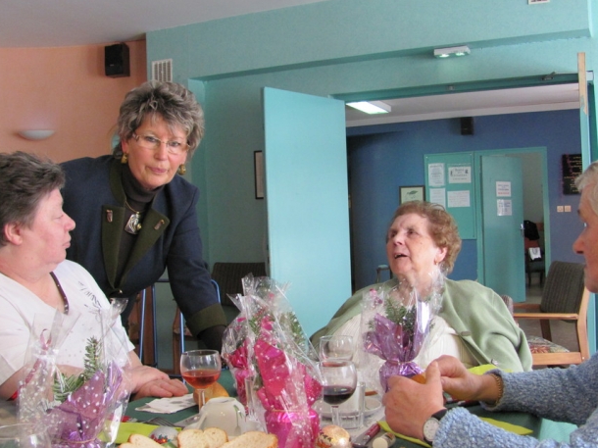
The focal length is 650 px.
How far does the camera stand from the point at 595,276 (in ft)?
4.34

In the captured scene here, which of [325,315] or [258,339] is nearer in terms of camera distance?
[258,339]

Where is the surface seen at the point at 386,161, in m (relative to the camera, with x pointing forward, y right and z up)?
(10.53, 1.42, 1.01)

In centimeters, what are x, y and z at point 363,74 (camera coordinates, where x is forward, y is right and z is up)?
(526, 52, 121)

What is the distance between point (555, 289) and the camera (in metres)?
4.62

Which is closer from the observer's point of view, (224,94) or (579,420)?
(579,420)

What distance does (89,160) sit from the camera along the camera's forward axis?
7.89 ft

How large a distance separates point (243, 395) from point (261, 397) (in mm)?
284

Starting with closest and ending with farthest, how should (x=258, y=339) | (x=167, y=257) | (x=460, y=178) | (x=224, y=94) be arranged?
1. (x=258, y=339)
2. (x=167, y=257)
3. (x=224, y=94)
4. (x=460, y=178)

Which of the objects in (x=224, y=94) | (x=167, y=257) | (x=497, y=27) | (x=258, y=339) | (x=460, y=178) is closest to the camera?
(x=258, y=339)

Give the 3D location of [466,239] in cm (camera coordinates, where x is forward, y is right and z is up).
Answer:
(1002, 258, -24)

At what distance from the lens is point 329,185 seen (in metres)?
5.41

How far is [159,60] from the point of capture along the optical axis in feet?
19.2

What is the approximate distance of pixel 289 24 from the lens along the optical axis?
533 cm

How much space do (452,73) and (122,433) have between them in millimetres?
4241

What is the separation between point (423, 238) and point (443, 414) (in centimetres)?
143

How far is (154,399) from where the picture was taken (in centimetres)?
173

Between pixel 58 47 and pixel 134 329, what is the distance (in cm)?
285

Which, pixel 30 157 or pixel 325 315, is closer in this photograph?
pixel 30 157

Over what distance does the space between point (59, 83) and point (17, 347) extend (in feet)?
17.6

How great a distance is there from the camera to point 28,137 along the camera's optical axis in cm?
630

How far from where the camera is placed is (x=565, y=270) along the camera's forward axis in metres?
4.61

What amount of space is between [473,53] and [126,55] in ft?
10.4
